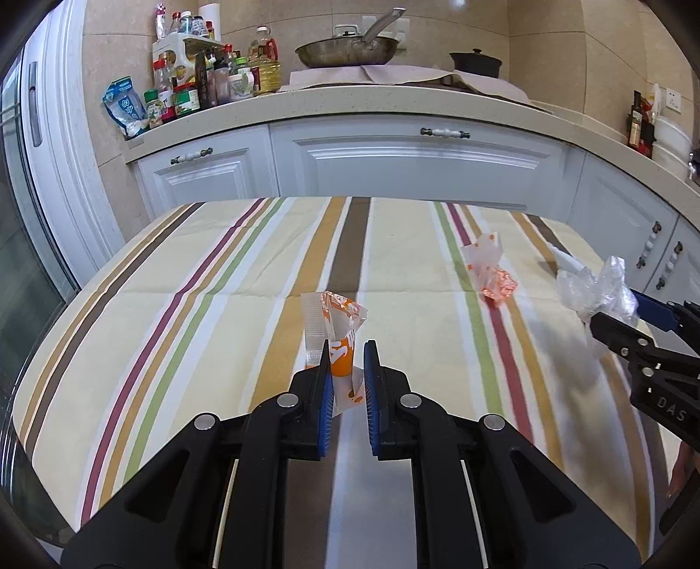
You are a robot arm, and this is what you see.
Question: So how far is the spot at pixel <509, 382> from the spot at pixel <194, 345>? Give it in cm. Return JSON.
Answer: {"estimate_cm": 24.8}

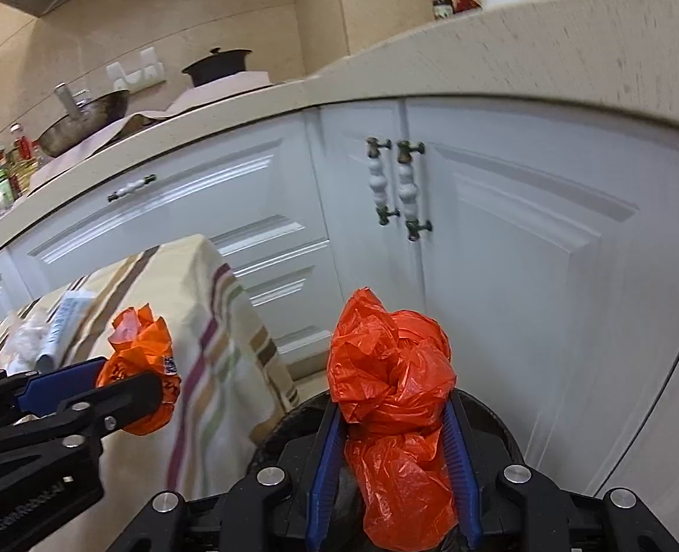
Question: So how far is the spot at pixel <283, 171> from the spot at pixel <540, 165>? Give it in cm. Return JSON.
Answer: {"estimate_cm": 61.8}

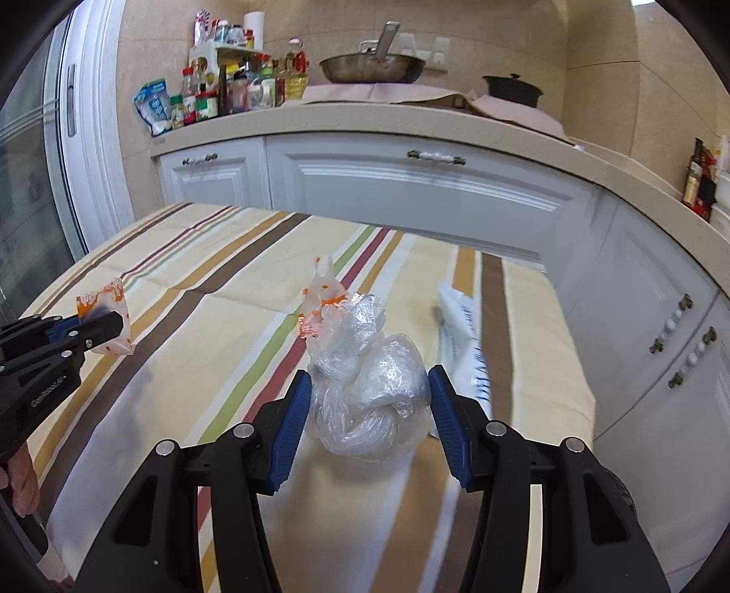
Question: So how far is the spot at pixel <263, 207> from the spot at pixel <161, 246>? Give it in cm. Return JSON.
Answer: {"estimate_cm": 34.5}

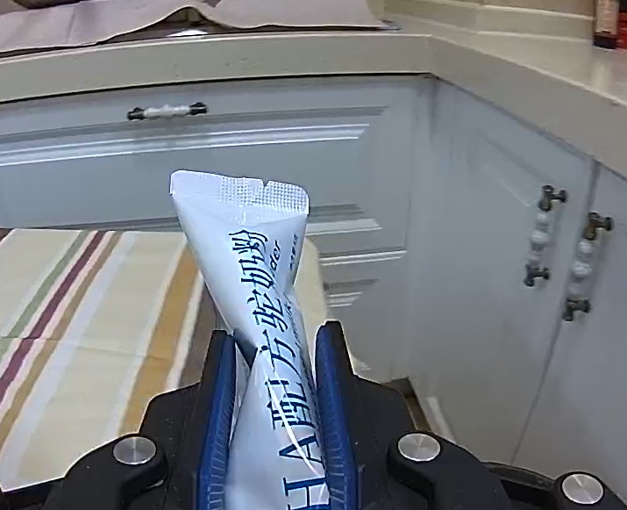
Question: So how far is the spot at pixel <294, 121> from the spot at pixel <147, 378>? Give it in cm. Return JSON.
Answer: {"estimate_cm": 52.7}

